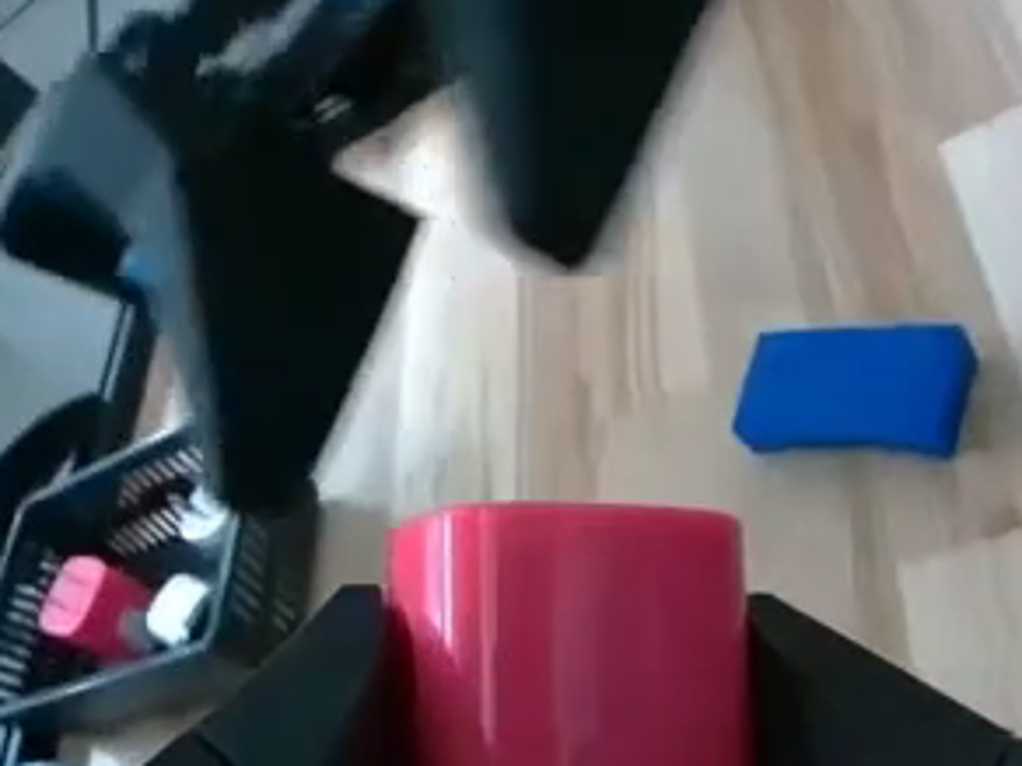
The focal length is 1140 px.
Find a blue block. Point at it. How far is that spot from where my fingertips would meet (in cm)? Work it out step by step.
Where the fingertips would meet: at (566, 665), depth ≈ 11.0 cm
Blue block: at (848, 386), depth ≈ 31.7 cm
Ahead = object depth − fingertip depth = 31.7 − 11.0 = 20.7 cm
Right of the fingertips ≈ 9.8 cm
Down from the fingertips ≈ -4.2 cm
Total distance = √(ahead² + right² + down²) = √(20.7² + 9.8² + (-4.2)²) = 23.3 cm
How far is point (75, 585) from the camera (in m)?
0.475
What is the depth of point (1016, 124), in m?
0.347
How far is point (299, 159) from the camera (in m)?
0.177
